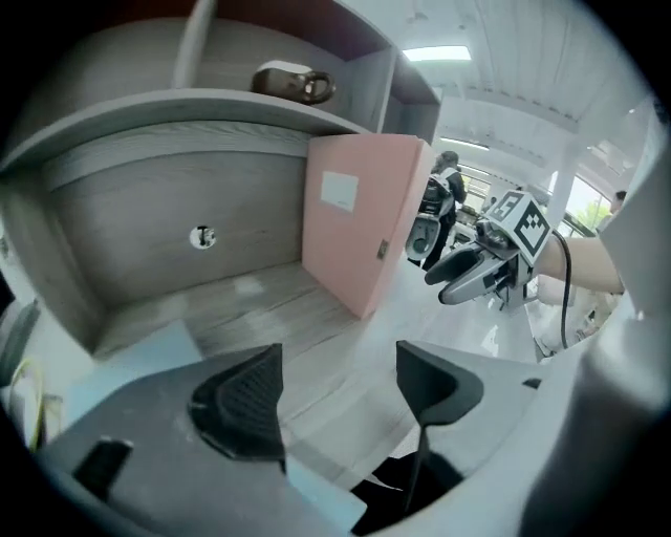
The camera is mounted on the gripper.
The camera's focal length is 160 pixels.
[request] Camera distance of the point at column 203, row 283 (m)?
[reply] Approximately 0.322 meters.
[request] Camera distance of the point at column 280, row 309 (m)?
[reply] Approximately 0.313 meters.
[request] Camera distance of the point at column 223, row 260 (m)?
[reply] Approximately 0.334 meters.
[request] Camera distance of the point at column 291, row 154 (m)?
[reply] Approximately 0.293 meters.
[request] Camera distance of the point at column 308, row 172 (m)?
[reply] Approximately 0.319 meters.
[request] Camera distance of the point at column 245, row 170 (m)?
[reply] Approximately 0.262 meters.
